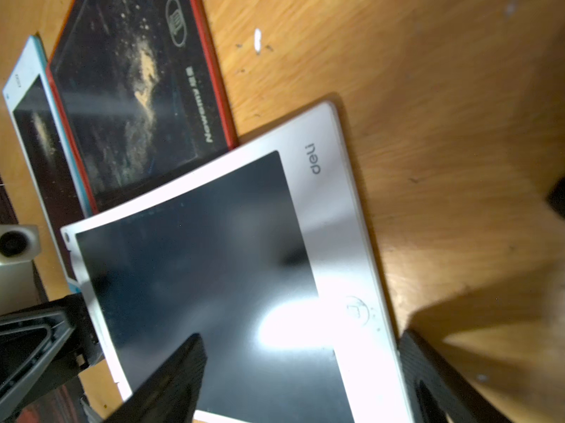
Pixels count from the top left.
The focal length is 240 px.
Between the spot at (22, 121) and the spot at (324, 88), what's closest to the camera? Reply in plain English.
Answer:
For the spot at (22, 121) versus the spot at (324, 88), closer to the camera is the spot at (324, 88).
How far from the spot at (563, 326) is the spot at (334, 388), in mm? Reply in plain English.
Answer:
From the spot at (334, 388) to the spot at (563, 326) it is 83 mm.
The spot at (279, 105) and the spot at (145, 35): which is further from the camera? Reply in plain English.
Answer:
Looking at the spot at (279, 105) and the spot at (145, 35), the one further back is the spot at (145, 35).
Could you estimate how far the spot at (334, 388) is from the camera, in mm? Reply in plain English.
Answer:
The camera is separated from the spot at (334, 388) by 106 mm.
Find the distance between the spot at (563, 326) and the camera. Report lengths in mm. Reply in plain English.
Answer:
The distance from the camera to the spot at (563, 326) is 64 mm.
Estimate the distance between the camera and the spot at (321, 304). Report lengths in mm. Reply in plain English.
Answer:
Relative to the camera, the spot at (321, 304) sits at a depth of 99 mm.
I'd like to know the distance between the spot at (279, 105) and the spot at (321, 304). Report lengths in mm. Reply in plain English.
Answer:
distance from the spot at (279, 105) to the spot at (321, 304) is roughly 81 mm
